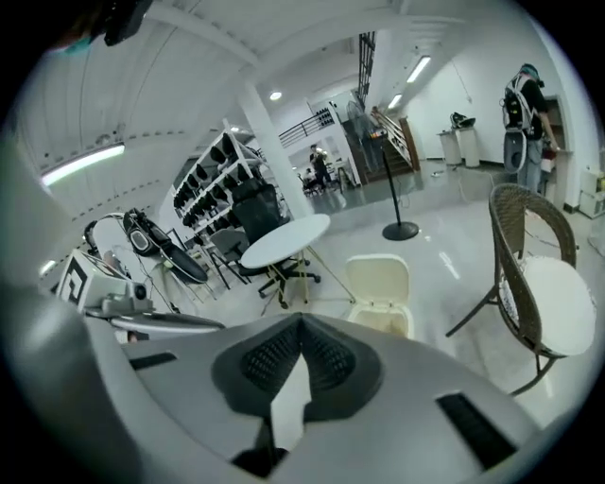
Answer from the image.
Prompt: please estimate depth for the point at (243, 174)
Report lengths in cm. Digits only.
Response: 159.7

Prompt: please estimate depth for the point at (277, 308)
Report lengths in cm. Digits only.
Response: 130.8

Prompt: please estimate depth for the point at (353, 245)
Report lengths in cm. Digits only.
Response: 182.0

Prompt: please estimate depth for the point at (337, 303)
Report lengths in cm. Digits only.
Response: 111.1

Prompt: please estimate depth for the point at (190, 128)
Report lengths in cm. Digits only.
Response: 169.1

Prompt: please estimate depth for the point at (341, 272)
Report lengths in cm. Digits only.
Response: 145.4

